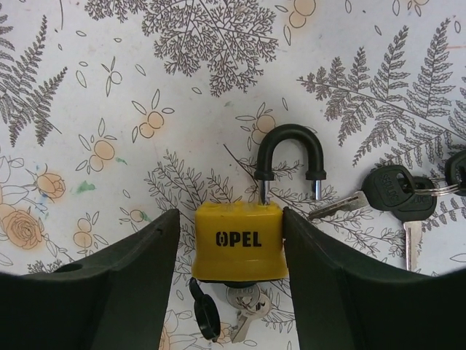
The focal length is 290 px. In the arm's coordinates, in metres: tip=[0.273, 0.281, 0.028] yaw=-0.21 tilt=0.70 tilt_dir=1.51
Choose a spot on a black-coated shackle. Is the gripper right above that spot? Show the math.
Black-coated shackle: at (288, 131)
Spot straight below the gripper: (230, 215)
Error right in the image ~ 0.029 m
Error up in the image ~ 0.043 m
Image right, in the arm's axes = (cos(yaw), sin(yaw)) = (cos(-0.21), sin(-0.21)) = (0.978, -0.208)
Image up, in the arm's axes = (-sin(yaw), cos(yaw)) = (0.208, 0.978)
Move = error right * image right + error up * image up = 0.029 * (0.978, -0.208) + 0.043 * (0.208, 0.978) = (0.037, 0.036) m
Target = tip + move = (0.273, 0.281) + (0.037, 0.036) = (0.310, 0.317) m
Distance to move = sqrt(0.037**2 + 0.036**2) = 0.052 m
Lined up (within 0.02 m)? 0.052 >= 0.02, so no
